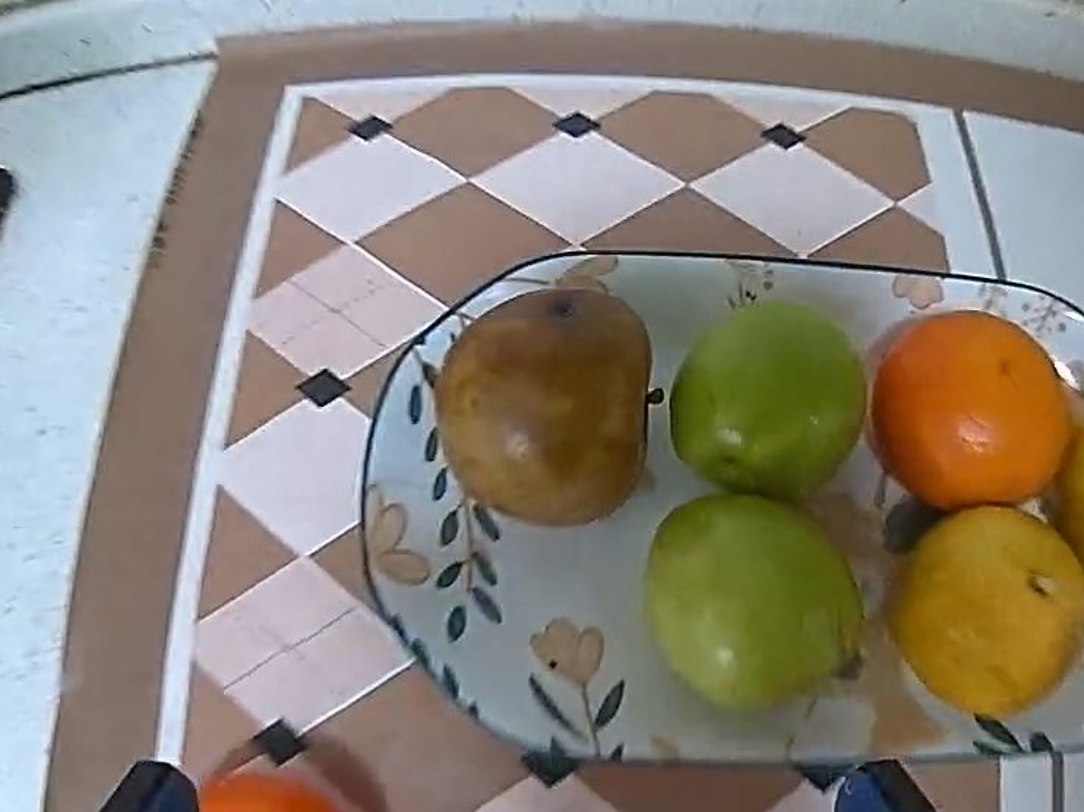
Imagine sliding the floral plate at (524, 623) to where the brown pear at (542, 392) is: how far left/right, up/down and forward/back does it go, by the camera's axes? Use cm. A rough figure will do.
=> right by 0, up by 6 and back by 4
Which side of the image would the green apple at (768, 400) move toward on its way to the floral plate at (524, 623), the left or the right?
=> left
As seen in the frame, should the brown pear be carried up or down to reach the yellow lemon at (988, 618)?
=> down
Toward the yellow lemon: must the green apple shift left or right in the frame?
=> right
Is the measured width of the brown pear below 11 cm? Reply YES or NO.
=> YES
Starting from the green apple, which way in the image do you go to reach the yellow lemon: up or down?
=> down
